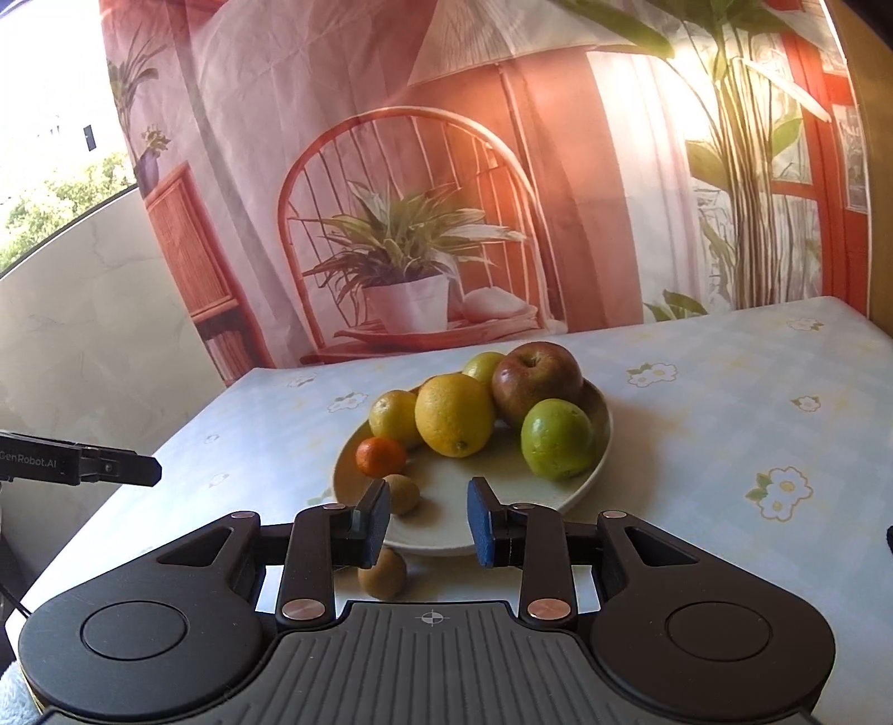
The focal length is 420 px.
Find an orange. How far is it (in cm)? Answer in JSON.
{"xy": [379, 457], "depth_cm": 28.4}
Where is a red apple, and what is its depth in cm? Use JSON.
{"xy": [537, 371], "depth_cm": 26.1}
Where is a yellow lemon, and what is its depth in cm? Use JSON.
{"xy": [392, 414], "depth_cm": 30.7}
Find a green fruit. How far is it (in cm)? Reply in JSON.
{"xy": [556, 431], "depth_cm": 22.5}
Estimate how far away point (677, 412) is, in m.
0.26
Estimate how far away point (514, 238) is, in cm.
50.2
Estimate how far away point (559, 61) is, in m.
0.35
